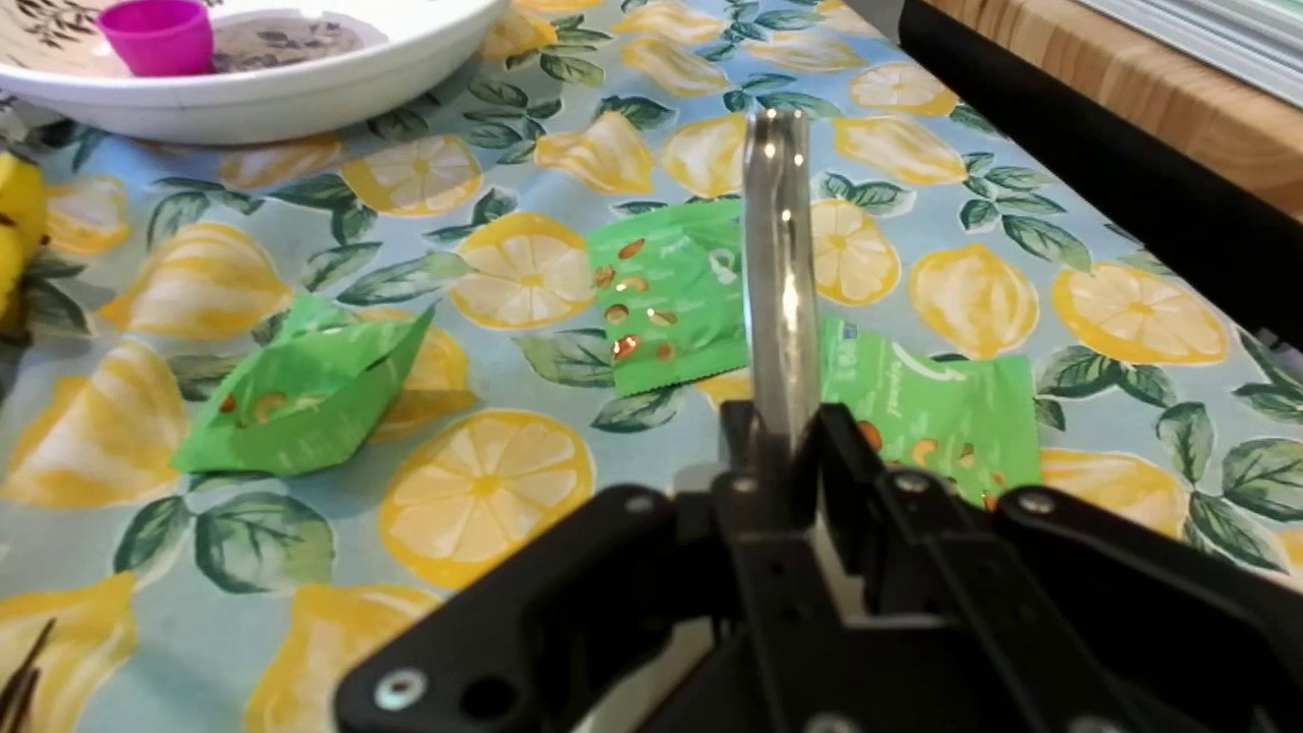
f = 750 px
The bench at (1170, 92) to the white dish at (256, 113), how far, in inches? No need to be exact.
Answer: approx. 19 inches
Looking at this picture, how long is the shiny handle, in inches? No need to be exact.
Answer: approx. 3 inches
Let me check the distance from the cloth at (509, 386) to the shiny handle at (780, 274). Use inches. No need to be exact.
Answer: approx. 7 inches
